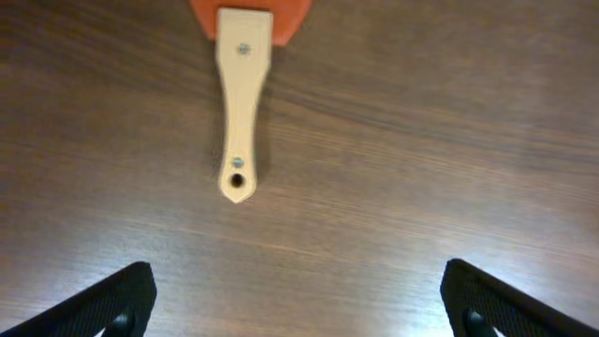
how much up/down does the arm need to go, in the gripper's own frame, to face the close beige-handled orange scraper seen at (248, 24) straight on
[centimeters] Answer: 7.0 up
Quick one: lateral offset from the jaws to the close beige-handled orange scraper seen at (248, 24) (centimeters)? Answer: 3.3 to the left
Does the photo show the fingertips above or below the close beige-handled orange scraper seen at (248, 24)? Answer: below
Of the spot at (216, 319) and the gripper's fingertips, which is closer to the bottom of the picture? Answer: the spot at (216, 319)
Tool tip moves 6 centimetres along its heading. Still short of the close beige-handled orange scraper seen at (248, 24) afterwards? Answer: yes
